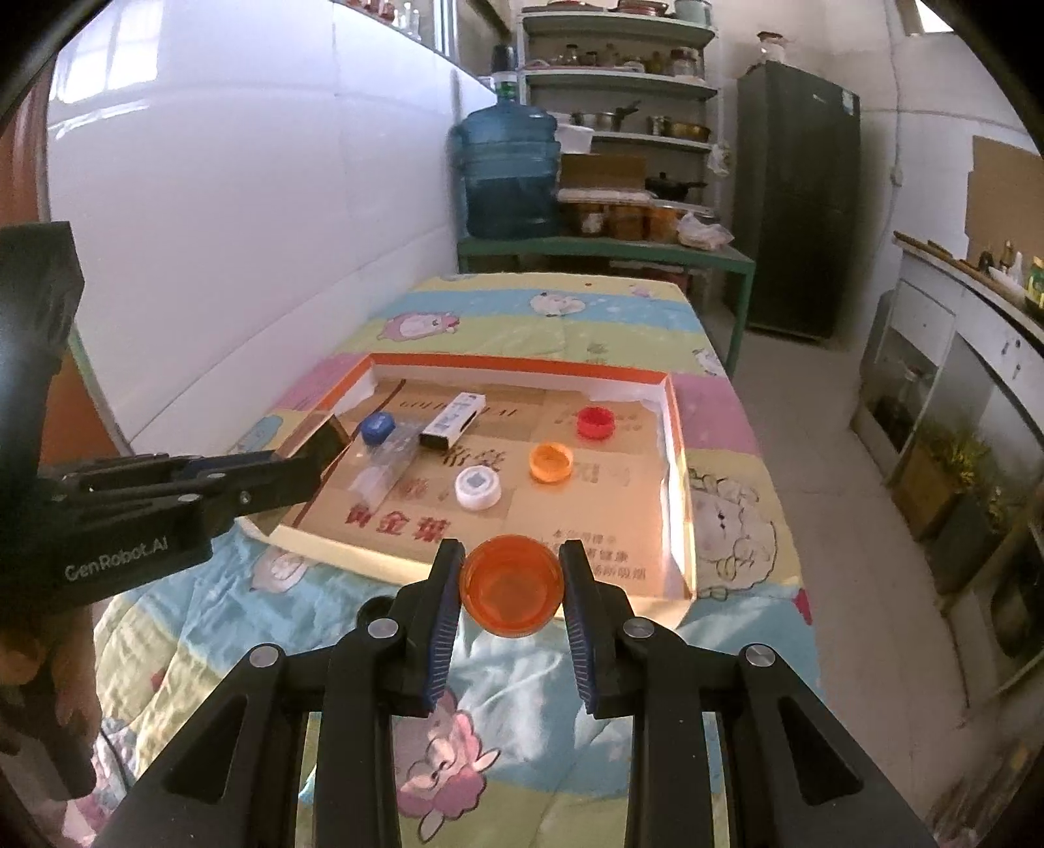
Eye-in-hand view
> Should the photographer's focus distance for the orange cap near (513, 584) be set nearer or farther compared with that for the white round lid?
nearer
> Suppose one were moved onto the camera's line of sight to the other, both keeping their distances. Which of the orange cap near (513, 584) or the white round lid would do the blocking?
the orange cap
